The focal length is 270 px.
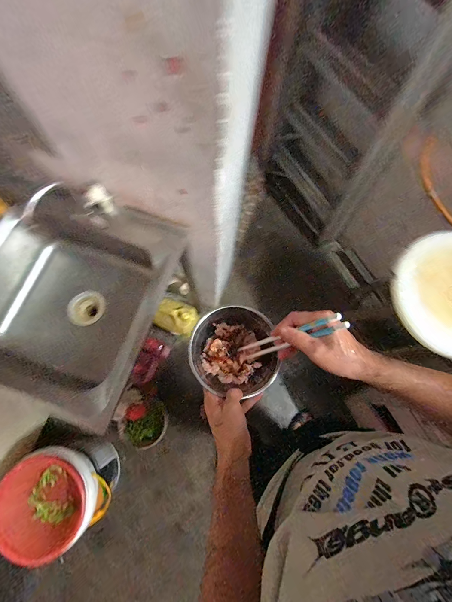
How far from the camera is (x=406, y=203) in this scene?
46.88 inches

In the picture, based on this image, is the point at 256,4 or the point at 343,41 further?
the point at 343,41

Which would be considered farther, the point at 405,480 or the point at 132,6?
the point at 132,6

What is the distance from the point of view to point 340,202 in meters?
1.51

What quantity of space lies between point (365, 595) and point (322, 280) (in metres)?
1.79

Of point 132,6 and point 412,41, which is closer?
point 132,6

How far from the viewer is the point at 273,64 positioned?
49.53 inches

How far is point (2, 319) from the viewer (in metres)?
0.80

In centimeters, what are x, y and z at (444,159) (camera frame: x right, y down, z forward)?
(84.4, -54.7, 103.2)

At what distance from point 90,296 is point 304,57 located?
1.34 metres

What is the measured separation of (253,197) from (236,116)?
134.1 cm

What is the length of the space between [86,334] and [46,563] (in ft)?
2.76

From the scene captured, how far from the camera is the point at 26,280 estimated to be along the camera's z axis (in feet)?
2.70

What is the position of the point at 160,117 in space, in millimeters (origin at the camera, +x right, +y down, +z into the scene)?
(-108, -301, 439)

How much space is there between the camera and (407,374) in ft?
1.13

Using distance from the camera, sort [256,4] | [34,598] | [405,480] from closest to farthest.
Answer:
[405,480]
[256,4]
[34,598]

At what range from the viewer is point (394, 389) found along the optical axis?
343mm

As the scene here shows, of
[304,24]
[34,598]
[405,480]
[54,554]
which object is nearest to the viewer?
[405,480]

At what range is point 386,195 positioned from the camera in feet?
4.11

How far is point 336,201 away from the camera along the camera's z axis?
4.992ft

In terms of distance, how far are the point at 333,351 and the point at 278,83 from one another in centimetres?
149.7

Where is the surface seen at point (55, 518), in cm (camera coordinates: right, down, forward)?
(-65.2, 83.2, 102.2)

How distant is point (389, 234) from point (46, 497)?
1936mm
